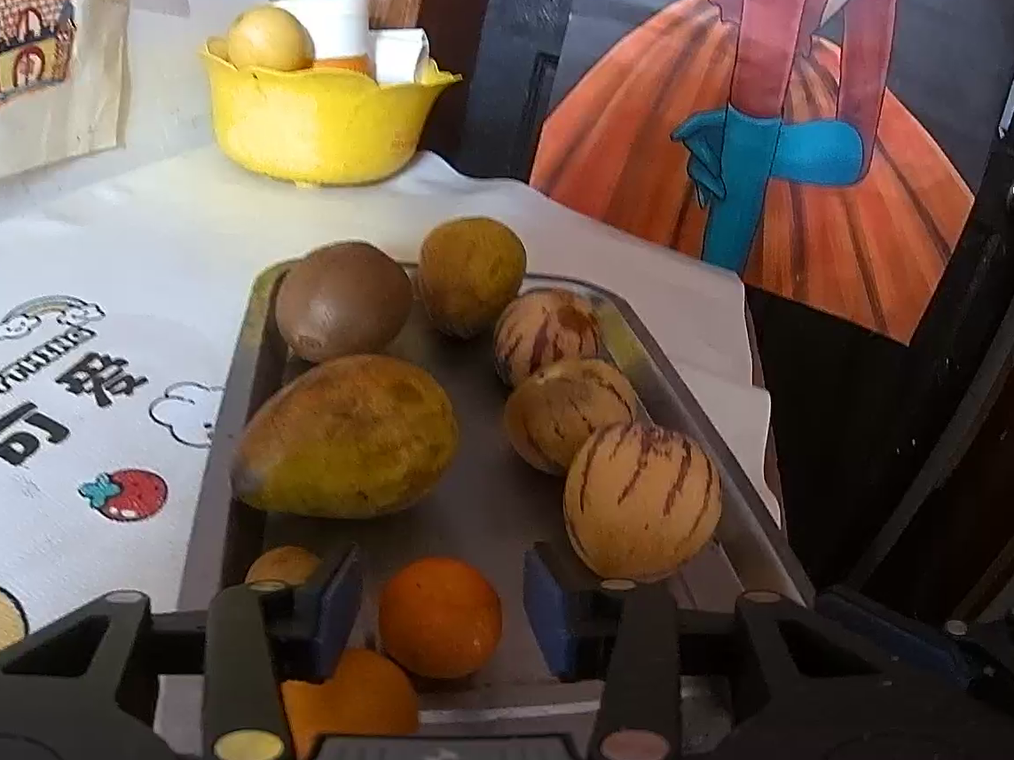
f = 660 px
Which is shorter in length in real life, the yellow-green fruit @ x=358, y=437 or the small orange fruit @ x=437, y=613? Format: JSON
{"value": "small orange fruit"}
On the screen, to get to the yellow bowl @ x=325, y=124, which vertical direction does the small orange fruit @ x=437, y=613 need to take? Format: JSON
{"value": "up"}
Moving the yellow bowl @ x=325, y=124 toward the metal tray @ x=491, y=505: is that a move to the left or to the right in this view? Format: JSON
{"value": "right"}
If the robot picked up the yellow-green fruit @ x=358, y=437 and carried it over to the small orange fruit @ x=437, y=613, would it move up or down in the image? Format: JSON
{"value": "down"}
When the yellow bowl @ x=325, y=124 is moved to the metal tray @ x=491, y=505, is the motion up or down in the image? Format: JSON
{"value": "down"}
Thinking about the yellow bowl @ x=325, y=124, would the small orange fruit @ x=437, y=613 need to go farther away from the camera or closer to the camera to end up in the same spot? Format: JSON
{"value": "farther"}
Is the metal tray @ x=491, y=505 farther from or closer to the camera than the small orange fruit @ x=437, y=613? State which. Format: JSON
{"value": "farther"}
